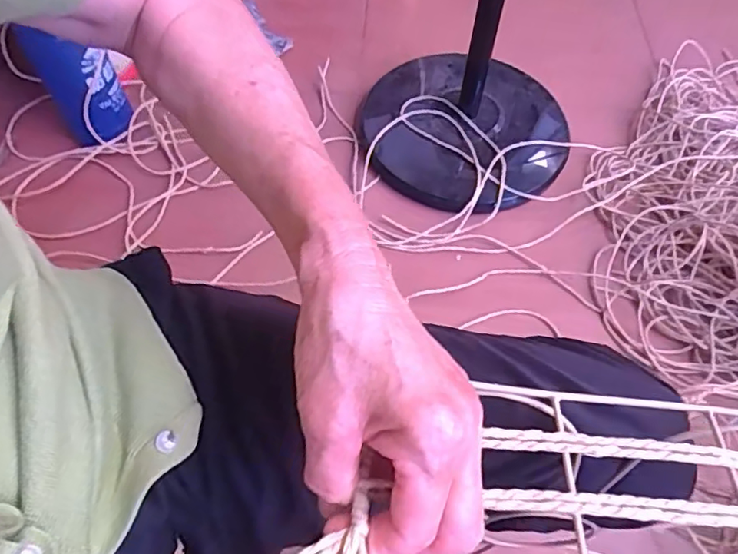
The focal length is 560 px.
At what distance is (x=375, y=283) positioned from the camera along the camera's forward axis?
0.795 ft

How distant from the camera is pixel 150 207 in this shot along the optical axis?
0.900m

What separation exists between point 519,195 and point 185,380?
2.195ft

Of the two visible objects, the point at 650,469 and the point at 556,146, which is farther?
the point at 556,146

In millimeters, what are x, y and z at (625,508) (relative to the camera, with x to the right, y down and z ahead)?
(111, 100, 246)

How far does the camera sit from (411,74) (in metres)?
1.030

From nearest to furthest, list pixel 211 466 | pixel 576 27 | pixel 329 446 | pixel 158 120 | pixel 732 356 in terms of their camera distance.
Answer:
pixel 329 446, pixel 211 466, pixel 732 356, pixel 158 120, pixel 576 27

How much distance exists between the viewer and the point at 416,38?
114.0 cm

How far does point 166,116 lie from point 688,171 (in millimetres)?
869

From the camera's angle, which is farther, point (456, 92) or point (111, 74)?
point (456, 92)

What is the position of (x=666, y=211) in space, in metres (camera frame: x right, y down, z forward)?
(0.445, -0.098, 0.821)

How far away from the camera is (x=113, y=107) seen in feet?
2.925

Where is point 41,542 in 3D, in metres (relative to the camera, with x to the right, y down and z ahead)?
(-0.135, 0.109, 0.247)

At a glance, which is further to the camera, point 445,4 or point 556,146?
point 445,4

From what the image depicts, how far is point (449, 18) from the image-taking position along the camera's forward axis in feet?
3.744

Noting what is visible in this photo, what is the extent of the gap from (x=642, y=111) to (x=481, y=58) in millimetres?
298

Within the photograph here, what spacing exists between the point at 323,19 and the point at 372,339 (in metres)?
1.128

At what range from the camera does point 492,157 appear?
903mm

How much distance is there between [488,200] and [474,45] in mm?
282

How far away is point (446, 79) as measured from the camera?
3.410 ft

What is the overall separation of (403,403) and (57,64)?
2.711ft

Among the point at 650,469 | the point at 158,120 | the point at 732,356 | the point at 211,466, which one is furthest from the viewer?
the point at 158,120

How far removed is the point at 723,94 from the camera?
0.984 meters
